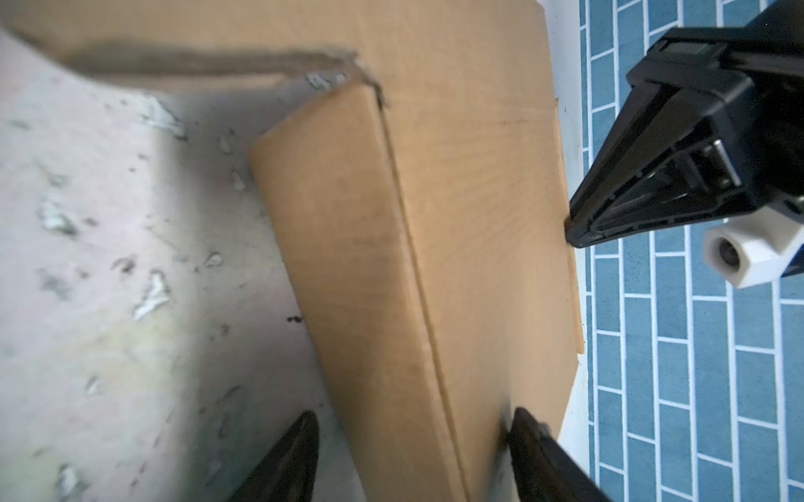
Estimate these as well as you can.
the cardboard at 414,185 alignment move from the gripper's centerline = right 0.002 meters; up 0.074 meters
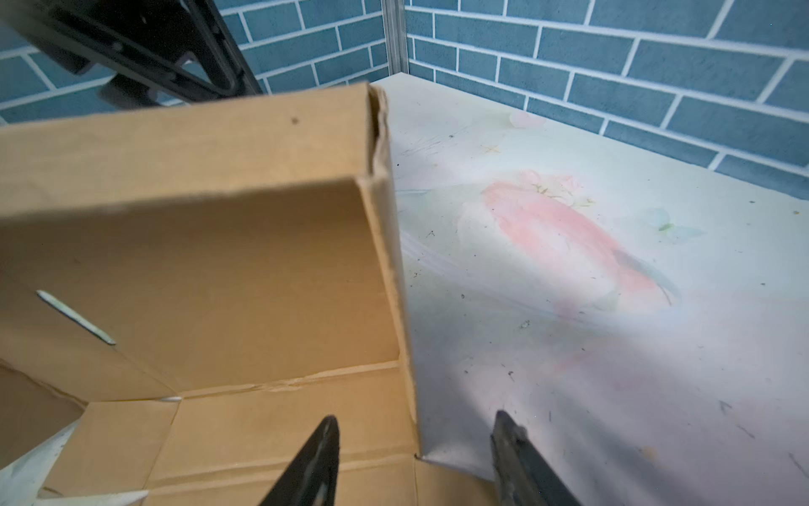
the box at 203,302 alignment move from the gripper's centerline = left 0.092 meters; up 0.015 meters
